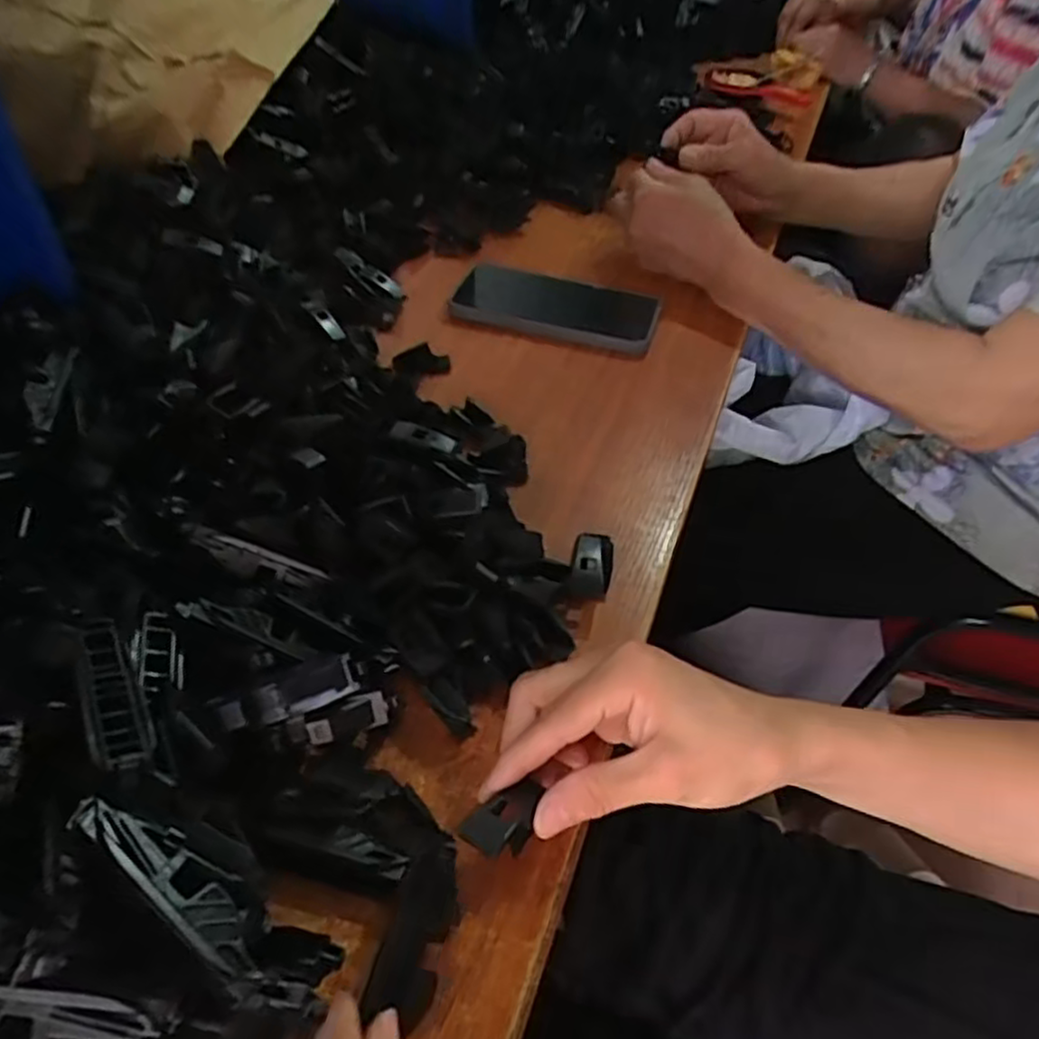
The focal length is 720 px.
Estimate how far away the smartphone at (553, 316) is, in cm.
58.8
